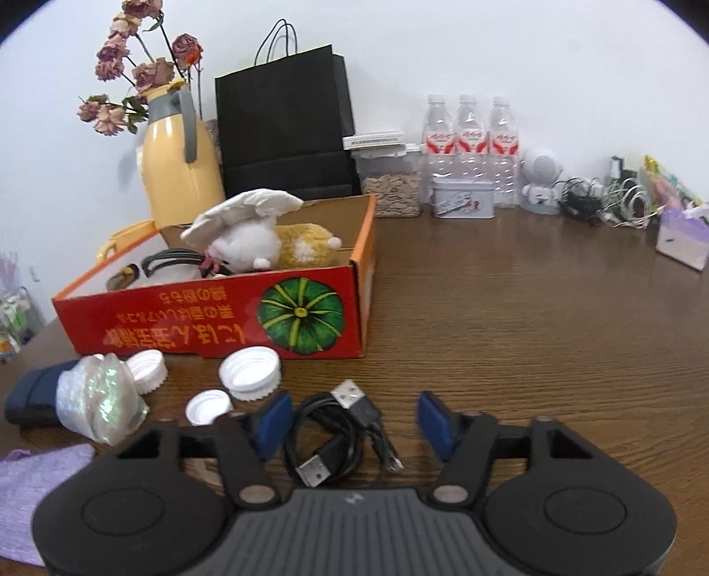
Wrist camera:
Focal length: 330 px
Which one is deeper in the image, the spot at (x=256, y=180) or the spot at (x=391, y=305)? the spot at (x=256, y=180)
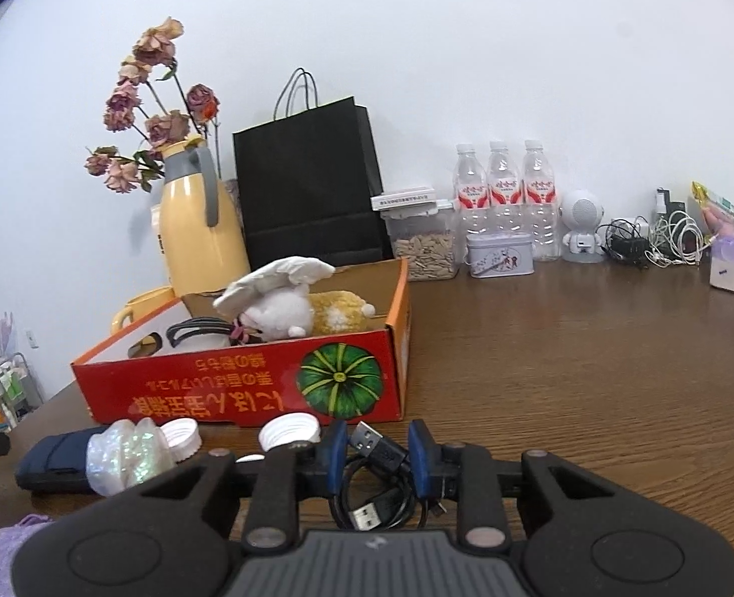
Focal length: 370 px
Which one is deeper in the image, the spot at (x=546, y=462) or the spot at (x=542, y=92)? the spot at (x=542, y=92)
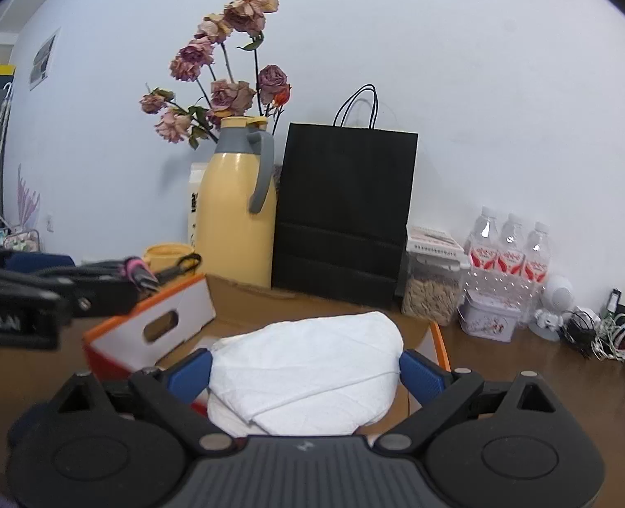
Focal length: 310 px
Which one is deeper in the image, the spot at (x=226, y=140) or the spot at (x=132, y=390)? the spot at (x=226, y=140)
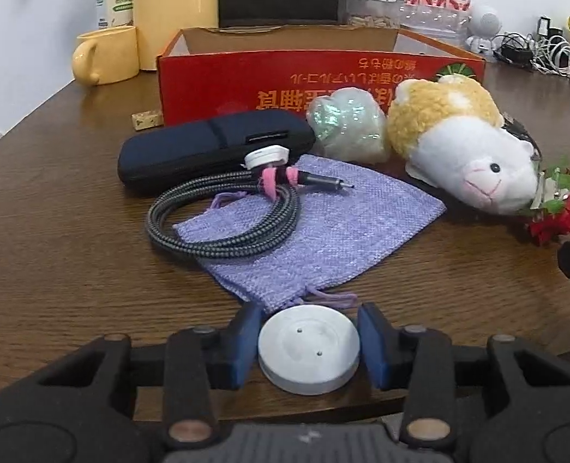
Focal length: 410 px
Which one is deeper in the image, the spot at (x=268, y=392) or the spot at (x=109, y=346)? the spot at (x=268, y=392)
